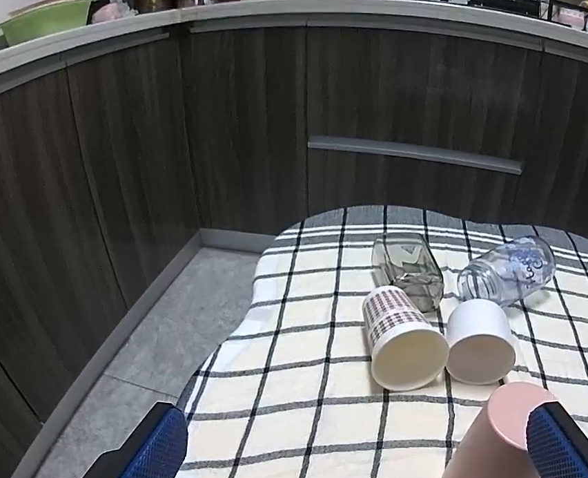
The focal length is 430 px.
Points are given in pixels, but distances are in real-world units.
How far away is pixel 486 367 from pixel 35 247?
0.83 metres

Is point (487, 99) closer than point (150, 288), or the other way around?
point (487, 99)

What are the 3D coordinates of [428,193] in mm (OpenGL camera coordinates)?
(370, 131, -1140)

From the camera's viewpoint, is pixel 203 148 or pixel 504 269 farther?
pixel 203 148

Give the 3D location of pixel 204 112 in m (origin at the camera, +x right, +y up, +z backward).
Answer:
(-0.276, 0.381, -1.228)

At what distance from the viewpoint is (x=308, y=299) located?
1.626 feet

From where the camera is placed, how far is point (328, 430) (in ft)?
1.12

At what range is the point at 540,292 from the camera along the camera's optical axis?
48.2 centimetres

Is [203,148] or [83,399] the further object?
[203,148]

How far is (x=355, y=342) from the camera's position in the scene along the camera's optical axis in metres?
0.43

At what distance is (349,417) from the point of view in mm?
351

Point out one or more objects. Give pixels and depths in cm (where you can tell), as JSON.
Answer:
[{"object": "pink cup", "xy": [490, 456], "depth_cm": 21.7}, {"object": "clear bottle", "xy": [507, 271]}, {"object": "grey glass", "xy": [406, 264]}, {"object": "patterned paper cup", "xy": [402, 337], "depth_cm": 34.7}, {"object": "white cup", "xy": [481, 342], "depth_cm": 34.6}]

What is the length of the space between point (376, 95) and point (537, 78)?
0.42 m

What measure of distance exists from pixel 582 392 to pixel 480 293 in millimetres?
159

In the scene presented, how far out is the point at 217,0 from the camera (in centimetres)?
141.6

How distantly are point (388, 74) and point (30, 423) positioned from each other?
1180 mm

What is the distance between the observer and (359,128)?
43.70 inches

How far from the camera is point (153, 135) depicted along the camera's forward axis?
111.4 centimetres
